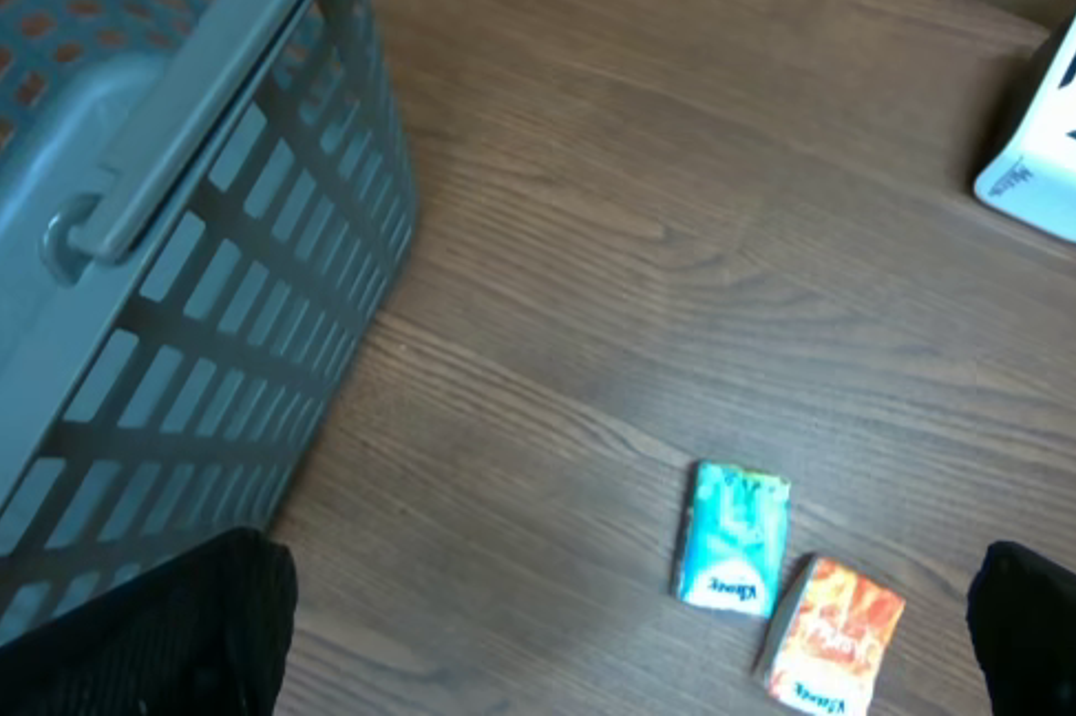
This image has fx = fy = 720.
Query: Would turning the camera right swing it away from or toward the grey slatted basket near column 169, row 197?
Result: away from
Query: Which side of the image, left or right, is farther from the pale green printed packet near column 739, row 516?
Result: left
